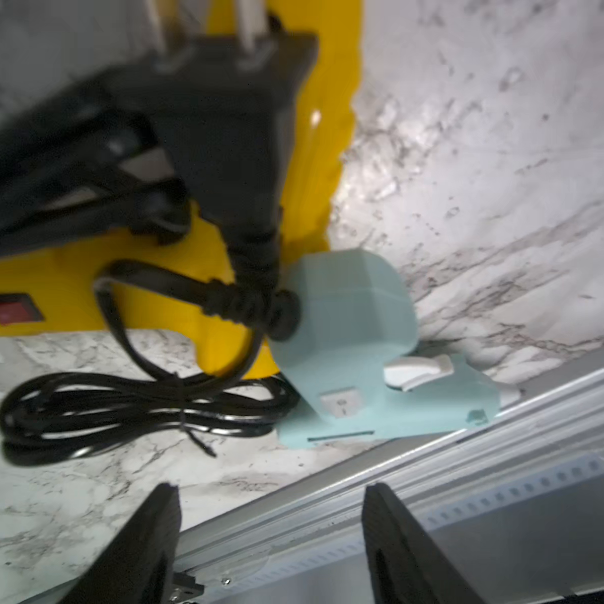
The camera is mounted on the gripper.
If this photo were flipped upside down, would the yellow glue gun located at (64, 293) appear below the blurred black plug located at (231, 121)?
no
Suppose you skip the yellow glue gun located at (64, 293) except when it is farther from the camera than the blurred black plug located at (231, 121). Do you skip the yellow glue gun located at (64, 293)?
no
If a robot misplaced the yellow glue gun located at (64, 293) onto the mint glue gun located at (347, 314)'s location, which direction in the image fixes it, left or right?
left
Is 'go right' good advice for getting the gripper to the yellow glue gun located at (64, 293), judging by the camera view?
no
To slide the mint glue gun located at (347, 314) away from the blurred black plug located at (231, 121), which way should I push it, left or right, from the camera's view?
right
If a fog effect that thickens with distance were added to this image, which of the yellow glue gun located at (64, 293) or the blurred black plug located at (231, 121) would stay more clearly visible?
the blurred black plug
